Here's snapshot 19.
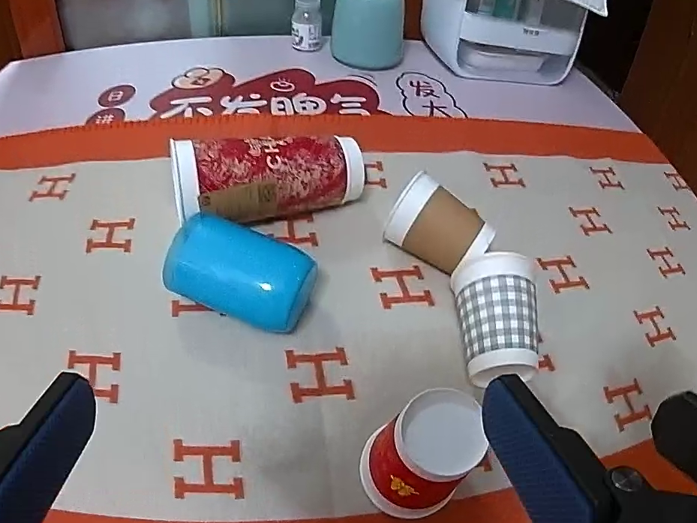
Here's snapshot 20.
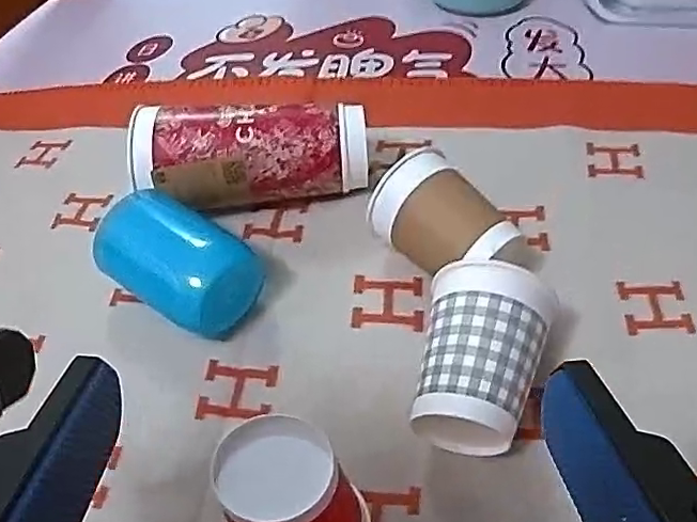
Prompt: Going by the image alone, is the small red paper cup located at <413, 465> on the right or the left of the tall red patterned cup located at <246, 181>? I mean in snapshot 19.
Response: Right.

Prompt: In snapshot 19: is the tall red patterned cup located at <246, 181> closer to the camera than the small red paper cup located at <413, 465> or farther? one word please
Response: Farther.

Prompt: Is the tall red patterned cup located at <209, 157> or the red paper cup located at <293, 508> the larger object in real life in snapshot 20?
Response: The tall red patterned cup.

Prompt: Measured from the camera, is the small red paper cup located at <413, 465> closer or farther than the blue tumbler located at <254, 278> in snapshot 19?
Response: Closer.

